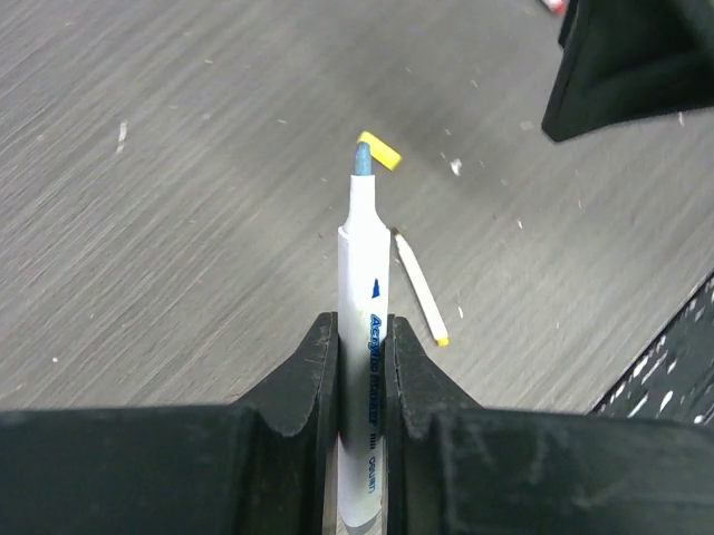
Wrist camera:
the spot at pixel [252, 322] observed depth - 0.331 m.
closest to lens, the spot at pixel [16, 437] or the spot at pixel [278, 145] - The spot at pixel [16, 437].
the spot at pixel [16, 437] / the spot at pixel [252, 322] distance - 0.302 m.
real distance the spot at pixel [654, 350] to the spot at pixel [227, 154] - 0.338 m.
